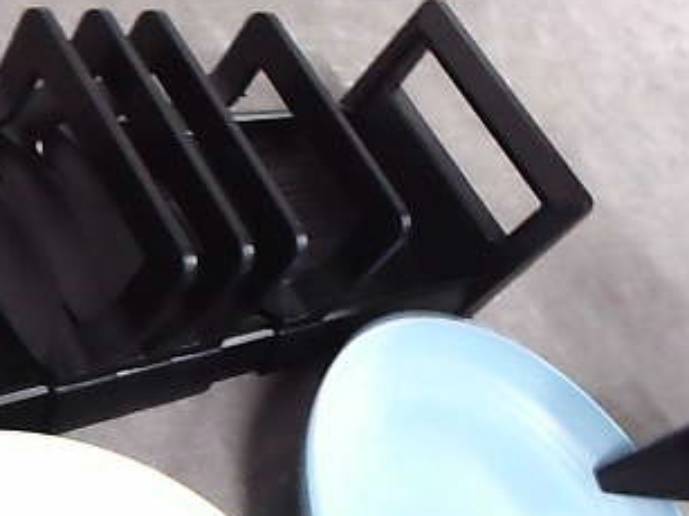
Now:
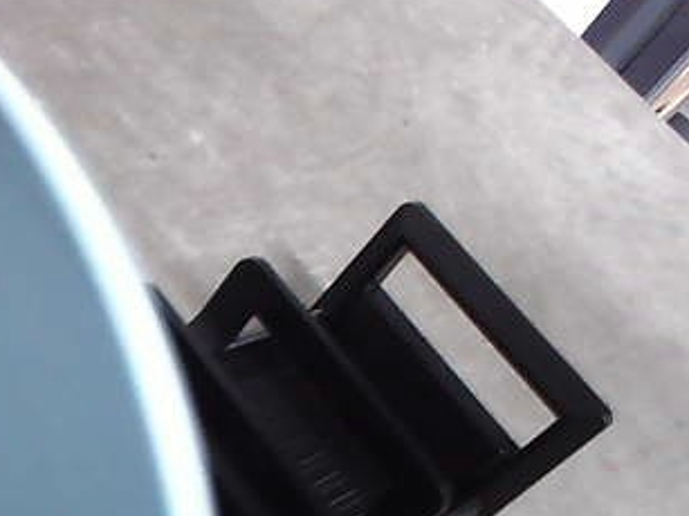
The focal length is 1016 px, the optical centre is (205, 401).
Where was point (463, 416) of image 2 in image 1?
[459, 205]
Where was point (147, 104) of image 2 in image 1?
out of view
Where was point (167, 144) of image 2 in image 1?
out of view
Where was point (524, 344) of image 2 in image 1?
[521, 136]
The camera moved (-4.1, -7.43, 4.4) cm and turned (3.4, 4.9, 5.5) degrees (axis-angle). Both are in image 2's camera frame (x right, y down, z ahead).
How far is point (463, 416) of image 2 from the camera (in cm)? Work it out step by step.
Same point in image 1: (459, 205)
Lens distortion: small
Without the rotation = (459, 205) rotated by (-3.4, -4.9, -5.5) degrees = (350, 251)
Disparity in y = 251 − 416 = -165 px
Pixels from centre = 251 − 401 = -150 px
Depth = (focal length × move down − pixels from centre × move ahead) / disparity = (1016 × (-7.43) − (-150) × 4.4) / (-165) = (-7548.88 − (-660)) / (-165) = -6888.88 / (-165) = 41.8 cm
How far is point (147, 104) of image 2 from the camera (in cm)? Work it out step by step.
Same point in image 1: out of view, so can't triangulate
Depth ≈ 53.3 cm
